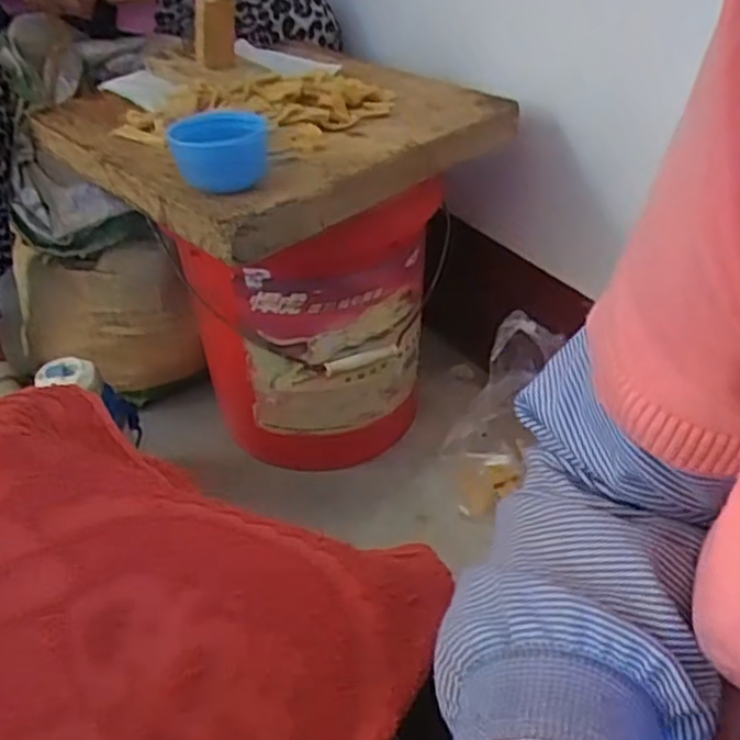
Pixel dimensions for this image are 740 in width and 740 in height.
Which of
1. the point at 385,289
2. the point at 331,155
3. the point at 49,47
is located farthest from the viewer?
the point at 49,47

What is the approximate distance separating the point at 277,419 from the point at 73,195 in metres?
0.36

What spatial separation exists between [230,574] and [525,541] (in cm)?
11.8

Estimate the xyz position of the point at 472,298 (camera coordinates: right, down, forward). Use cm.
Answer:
(11.6, -8.1, 87.0)

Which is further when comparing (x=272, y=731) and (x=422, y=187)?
(x=422, y=187)

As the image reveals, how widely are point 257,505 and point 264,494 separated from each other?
0.02 metres

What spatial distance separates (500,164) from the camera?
0.79 metres

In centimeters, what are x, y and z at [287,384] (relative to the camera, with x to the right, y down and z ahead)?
(-9.2, 1.6, 85.5)

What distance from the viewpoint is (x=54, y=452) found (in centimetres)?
32.0

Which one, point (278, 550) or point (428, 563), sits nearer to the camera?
point (278, 550)

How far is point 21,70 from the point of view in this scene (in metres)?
0.93

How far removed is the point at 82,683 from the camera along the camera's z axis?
11.16 inches

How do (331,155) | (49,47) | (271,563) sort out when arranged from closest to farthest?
(271,563), (331,155), (49,47)

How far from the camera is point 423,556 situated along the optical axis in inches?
15.38

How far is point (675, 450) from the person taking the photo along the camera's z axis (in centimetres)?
24.2

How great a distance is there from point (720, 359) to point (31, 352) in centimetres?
103.0

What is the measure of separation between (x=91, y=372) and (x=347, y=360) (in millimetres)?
267

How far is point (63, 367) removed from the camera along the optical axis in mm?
794

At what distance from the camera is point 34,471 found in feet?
0.99

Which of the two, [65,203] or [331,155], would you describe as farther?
[65,203]

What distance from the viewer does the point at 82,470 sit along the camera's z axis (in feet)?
1.04

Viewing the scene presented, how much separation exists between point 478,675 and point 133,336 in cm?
84.3

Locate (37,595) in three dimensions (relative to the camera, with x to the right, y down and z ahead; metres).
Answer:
(-0.121, 0.082, 0.282)
